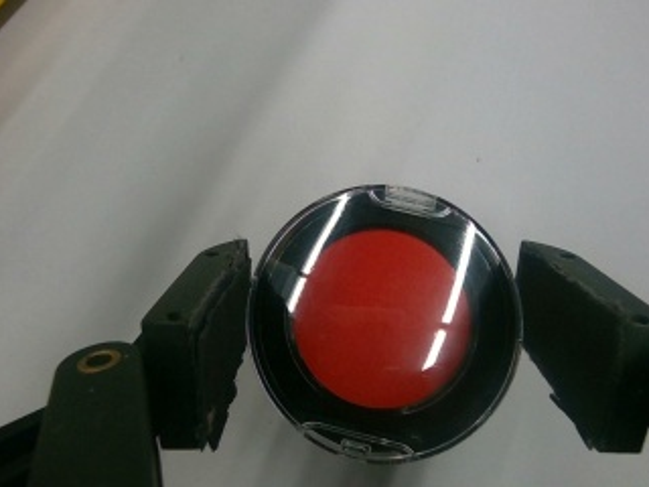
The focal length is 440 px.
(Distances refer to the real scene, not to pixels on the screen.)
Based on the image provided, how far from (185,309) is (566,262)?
0.07 metres

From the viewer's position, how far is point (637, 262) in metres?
0.15

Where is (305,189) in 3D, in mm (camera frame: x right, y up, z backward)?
(-7, 20, -162)

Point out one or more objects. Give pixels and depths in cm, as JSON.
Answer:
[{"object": "smooth white bench", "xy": [574, 122], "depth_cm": 16.9}]

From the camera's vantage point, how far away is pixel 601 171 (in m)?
0.16

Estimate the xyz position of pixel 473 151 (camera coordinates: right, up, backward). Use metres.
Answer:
(0.057, 0.035, -0.166)

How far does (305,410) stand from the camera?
0.261 ft

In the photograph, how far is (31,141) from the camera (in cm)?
17.3

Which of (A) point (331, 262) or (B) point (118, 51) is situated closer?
(A) point (331, 262)

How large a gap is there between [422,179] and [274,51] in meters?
0.08

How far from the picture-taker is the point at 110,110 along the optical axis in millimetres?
177

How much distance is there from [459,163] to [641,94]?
0.09 m

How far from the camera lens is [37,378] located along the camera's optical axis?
143 mm

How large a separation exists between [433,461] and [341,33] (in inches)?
6.59

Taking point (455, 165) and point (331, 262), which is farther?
point (455, 165)

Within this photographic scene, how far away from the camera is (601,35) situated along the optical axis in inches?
7.25

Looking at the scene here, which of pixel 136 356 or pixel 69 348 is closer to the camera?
pixel 136 356

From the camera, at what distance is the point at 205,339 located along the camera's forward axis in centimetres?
7.0
